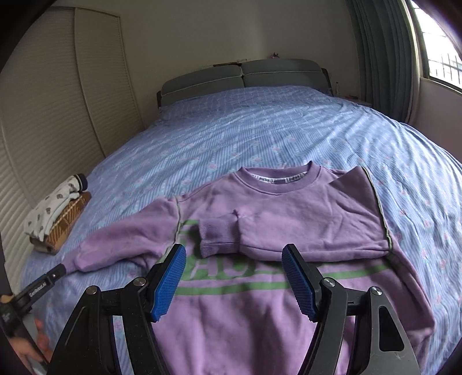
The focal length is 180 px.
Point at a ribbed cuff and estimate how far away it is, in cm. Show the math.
Location: (220, 236)
Edges: (200, 238), (239, 232)
Apparent span = √((239 - 200)² + (238 - 232)²) = 39 px
Real span ≈ 5.3 cm
Distance = focal length · real span / apparent span = 180 · 5.3 / 39 = 24.5 cm
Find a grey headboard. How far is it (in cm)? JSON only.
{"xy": [270, 72], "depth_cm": 143.5}
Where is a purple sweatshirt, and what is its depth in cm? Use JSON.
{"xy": [234, 318], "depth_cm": 16.3}
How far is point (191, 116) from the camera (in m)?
1.12
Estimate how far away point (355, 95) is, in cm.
163.8
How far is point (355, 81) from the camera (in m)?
1.51
